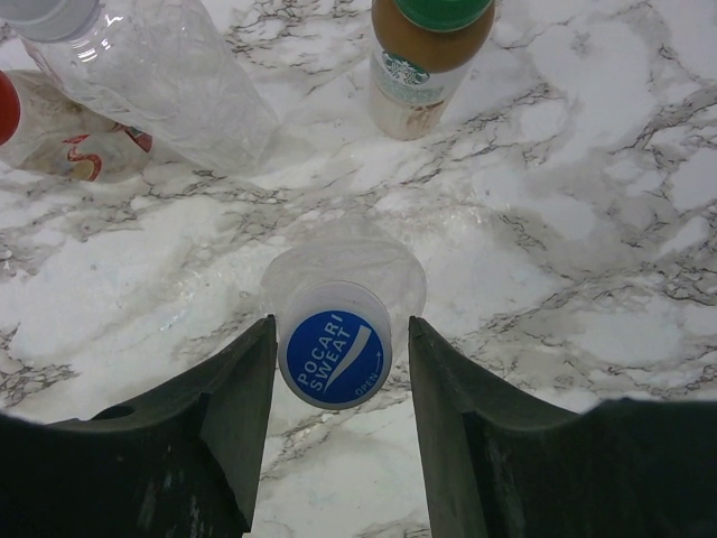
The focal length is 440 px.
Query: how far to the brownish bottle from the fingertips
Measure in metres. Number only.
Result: 0.116
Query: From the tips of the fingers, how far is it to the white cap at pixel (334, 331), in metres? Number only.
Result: 0.021
